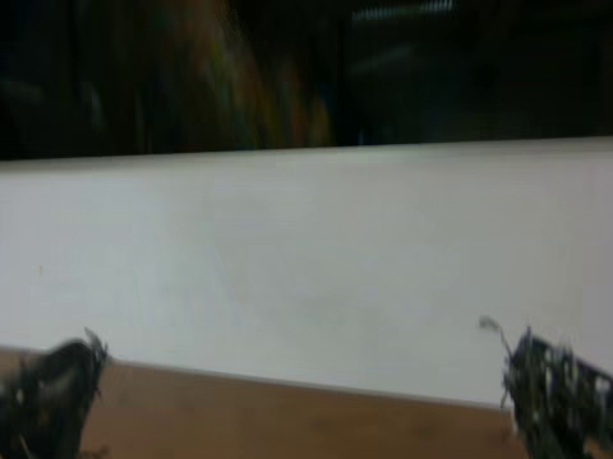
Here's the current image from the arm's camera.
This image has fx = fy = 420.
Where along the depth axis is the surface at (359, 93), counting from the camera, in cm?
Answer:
Looks like 72.3 cm.
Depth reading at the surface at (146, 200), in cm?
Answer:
It's roughly 70.3 cm from the lens.
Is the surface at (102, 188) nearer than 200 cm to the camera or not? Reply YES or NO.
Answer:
YES
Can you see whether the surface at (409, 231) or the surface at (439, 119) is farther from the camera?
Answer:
The surface at (439, 119) is the farther one.
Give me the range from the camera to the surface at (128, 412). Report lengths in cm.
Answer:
Estimated at 58.4 cm.
